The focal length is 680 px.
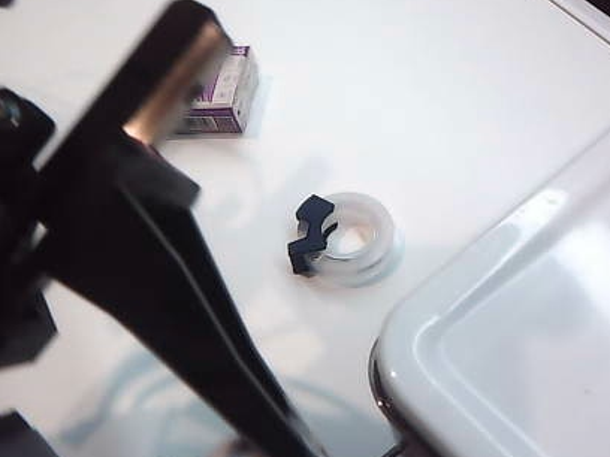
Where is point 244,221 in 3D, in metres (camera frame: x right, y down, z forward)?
(-0.034, -0.004, 0.382)

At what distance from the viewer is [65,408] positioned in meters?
0.335

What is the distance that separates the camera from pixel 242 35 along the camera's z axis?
47.7 centimetres

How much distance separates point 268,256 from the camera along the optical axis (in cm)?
36.5

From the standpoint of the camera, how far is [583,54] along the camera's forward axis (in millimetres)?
404

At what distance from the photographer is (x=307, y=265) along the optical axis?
34.9 centimetres

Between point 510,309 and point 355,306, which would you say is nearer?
point 510,309

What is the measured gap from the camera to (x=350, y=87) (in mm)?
426

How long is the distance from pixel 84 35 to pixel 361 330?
33.6cm

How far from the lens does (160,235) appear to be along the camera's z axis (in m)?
0.136

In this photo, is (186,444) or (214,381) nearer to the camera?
(214,381)

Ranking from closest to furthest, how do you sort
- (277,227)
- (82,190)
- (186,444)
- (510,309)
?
(82,190) < (510,309) < (186,444) < (277,227)

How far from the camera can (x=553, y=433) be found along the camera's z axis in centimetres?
13.7

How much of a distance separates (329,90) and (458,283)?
288 mm

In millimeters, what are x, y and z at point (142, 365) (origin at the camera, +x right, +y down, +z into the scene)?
(-83, 70, 341)

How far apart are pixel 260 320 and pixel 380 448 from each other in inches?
3.40

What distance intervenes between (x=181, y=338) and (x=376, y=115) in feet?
0.963

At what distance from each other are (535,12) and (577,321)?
13.02 inches

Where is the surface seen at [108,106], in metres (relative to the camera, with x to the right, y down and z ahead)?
(-0.044, -0.027, 0.148)

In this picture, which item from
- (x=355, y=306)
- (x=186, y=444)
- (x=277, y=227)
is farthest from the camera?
(x=277, y=227)

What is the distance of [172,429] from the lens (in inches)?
12.55
